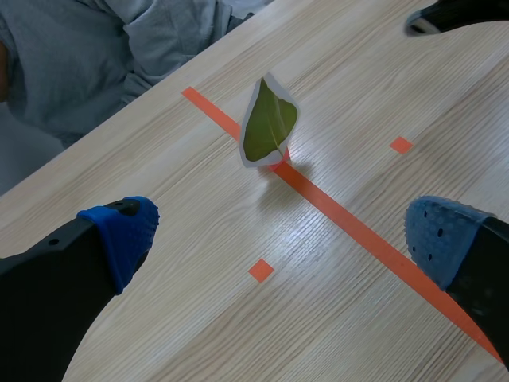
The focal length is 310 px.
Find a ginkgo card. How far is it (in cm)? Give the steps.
Position in the image: (271, 117)
Edges: (254, 167), (282, 86)
Span in the image = √((282 − 254)² + (167 − 86)²) = 86 px
Actual span ≈ 8.6 cm
Distance = focal length × actual span ÷ span in the image = 310 × 8.6 ÷ 86 = 31.0 cm
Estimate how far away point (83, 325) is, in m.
0.079
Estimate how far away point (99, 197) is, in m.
0.429
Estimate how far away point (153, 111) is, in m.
0.487
